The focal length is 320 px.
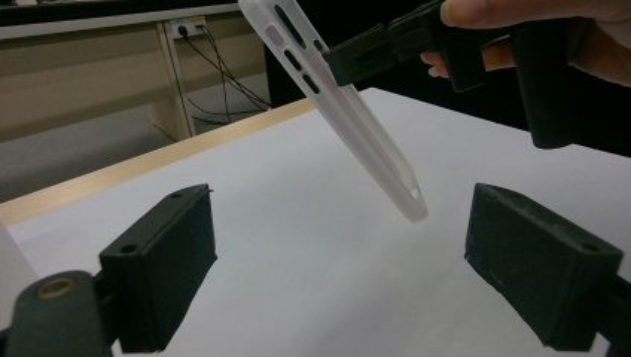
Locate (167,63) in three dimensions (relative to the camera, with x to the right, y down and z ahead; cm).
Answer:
(-75.4, -59.3, 164.4)

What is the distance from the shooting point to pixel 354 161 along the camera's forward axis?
17.14 inches

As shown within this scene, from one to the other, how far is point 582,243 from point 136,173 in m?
0.500

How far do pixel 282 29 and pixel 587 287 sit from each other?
0.142 m

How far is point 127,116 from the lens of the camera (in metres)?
2.403

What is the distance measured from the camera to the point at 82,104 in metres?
1.513

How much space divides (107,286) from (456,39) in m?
0.175

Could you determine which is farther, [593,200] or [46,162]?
[46,162]

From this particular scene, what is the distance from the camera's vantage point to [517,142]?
471mm

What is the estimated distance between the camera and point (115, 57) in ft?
4.954

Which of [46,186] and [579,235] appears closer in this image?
[579,235]

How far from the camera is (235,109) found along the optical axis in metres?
2.199

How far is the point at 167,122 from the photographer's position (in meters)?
2.023

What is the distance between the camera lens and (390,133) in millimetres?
504

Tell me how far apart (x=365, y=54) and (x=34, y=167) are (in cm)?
232.3

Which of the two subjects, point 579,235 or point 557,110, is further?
point 557,110

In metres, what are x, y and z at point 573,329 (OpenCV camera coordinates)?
(0.055, 0.032, 0.068)

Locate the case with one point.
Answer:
[350, 112]
